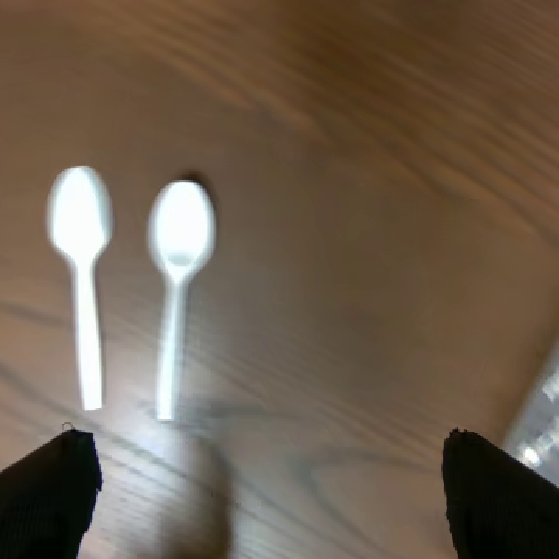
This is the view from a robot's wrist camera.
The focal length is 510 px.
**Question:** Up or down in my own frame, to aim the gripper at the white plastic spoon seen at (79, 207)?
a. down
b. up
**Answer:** a.

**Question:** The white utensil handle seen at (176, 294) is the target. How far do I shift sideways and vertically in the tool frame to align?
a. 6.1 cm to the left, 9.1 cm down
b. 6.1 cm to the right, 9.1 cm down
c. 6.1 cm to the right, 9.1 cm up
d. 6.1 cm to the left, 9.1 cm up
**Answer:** a.

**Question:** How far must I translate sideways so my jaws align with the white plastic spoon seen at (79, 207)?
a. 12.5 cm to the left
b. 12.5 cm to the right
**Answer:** a.

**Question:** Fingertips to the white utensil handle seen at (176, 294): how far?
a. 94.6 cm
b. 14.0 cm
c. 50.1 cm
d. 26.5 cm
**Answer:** d.

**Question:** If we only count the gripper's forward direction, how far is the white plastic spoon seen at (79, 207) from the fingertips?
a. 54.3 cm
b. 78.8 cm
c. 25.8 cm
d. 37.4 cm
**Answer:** c.

